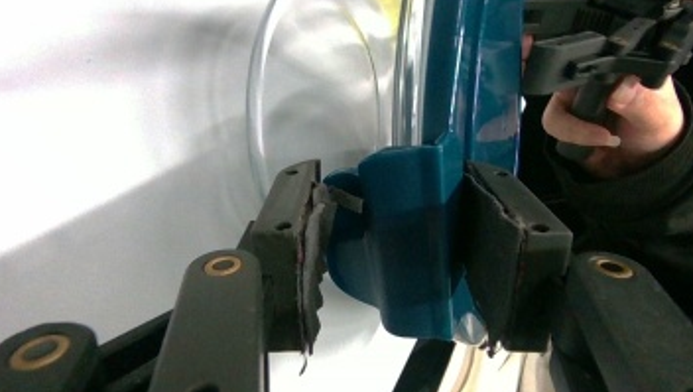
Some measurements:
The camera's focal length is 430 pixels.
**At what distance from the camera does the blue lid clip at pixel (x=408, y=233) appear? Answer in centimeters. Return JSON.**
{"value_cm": 9.4}

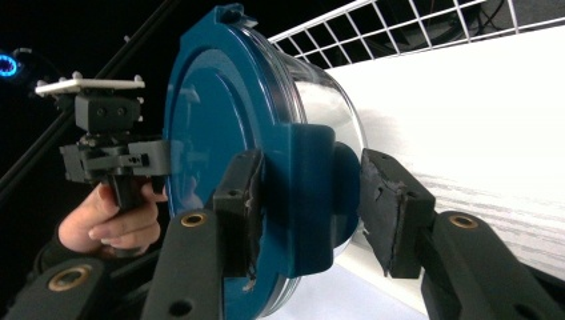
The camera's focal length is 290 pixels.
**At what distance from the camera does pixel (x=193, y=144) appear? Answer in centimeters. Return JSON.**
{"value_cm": 18.1}

